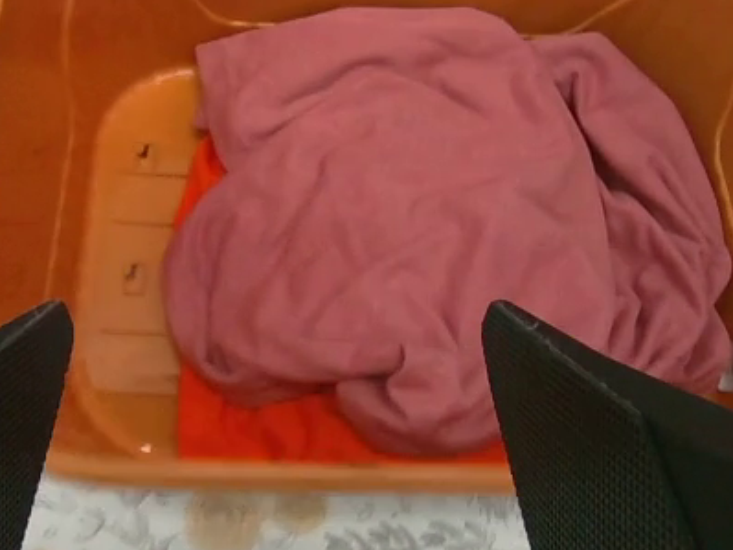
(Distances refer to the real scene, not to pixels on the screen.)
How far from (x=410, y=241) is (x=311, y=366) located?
76 mm

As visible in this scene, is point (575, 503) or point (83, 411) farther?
point (83, 411)

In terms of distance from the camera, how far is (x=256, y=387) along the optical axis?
0.34m

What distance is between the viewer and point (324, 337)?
0.32 meters

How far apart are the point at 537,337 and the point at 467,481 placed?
124 millimetres

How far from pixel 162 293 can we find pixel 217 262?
42 millimetres

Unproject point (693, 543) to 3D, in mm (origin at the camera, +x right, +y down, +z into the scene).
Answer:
(33, 27, 79)

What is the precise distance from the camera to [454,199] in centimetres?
35.3

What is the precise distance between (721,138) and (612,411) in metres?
0.37

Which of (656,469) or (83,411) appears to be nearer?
(656,469)

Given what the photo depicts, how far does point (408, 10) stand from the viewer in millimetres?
403

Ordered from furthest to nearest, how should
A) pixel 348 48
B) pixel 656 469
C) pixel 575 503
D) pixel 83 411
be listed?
pixel 348 48 > pixel 83 411 > pixel 575 503 > pixel 656 469

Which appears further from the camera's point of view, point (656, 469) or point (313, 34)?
point (313, 34)

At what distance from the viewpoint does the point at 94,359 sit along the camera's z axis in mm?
371

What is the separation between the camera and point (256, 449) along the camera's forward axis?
1.169 feet

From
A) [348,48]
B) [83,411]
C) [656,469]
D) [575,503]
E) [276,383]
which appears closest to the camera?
[656,469]

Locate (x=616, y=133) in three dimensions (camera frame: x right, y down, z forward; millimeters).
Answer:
(138, -79, 414)

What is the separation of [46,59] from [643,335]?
31.3cm

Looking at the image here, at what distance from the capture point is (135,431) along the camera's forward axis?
0.36 m

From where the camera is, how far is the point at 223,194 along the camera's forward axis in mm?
377

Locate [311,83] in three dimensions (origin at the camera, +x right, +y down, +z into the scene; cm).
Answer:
(-3.1, -10.5, 39.2)

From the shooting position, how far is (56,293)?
346 mm

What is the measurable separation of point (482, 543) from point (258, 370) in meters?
0.16
